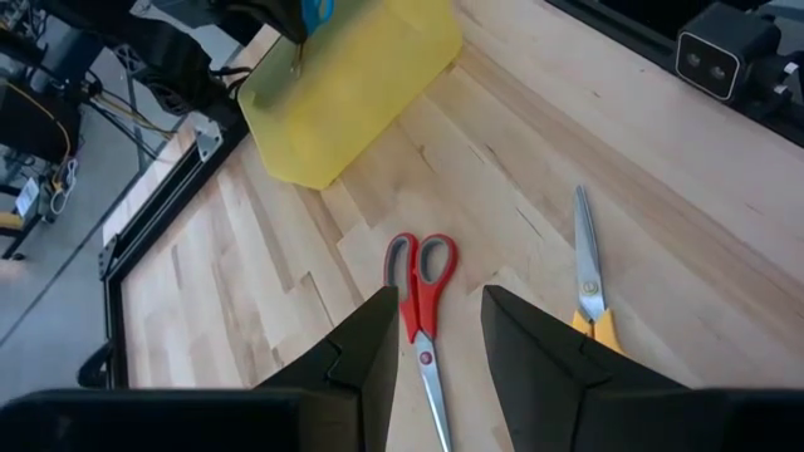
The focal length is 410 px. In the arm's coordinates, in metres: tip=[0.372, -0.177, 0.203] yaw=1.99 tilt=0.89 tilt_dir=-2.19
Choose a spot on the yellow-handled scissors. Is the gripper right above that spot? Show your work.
Yellow-handled scissors: pixel (593, 319)
Where the gripper would land: (588, 357)
Error right in the picture ≈ 0.008 m
Error up in the picture ≈ 0.024 m
Picture right, in the arm's axes = (cos(yaw), sin(yaw)) = (cos(1.99), sin(1.99)) = (-0.407, 0.913)
Picture up, in the arm's axes = (-sin(yaw), cos(yaw)) = (-0.913, -0.407)
Move = error right × picture right + error up × picture up = 0.008 × (-0.407, 0.913) + 0.024 × (-0.913, -0.407) = (-0.025, -0.002) m
Target = tip + move = (0.372, -0.177) + (-0.025, -0.002) = (0.347, -0.179) m
Distance to move = √((-0.025)² + (-0.002)²) = 0.025 m
Lined up (within 0.02 m)? 0.025 ≥ 0.02, so no
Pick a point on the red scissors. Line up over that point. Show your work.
Red scissors: pixel (422, 286)
Where the gripper would land: (588, 357)
Error right in the picture ≈ -0.126 m
Error up in the picture ≈ 0.065 m
Picture right, in the arm's axes = (cos(yaw), sin(yaw)) = (cos(1.99), sin(1.99)) = (-0.407, 0.913)
Picture up, in the arm's axes = (-sin(yaw), cos(yaw)) = (-0.913, -0.407)
Move = error right × picture right + error up × picture up = -0.126 × (-0.407, 0.913) + 0.065 × (-0.913, -0.407) = (-0.008, -0.141) m
Target = tip + move = (0.372, -0.177) + (-0.008, -0.141) = (0.364, -0.318) m
Distance to move = √((-0.008)² + (-0.141)²) = 0.141 m
Lined up before the move (within 0.02 m)? 0.141 ≥ 0.02, so no
